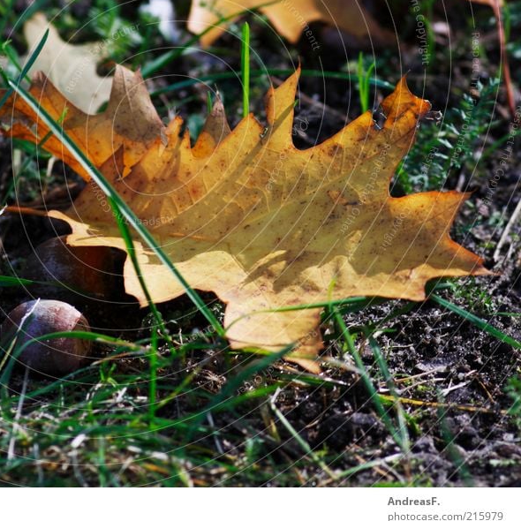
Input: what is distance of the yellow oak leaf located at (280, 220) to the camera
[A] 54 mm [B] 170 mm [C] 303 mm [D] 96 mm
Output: [C] 303 mm
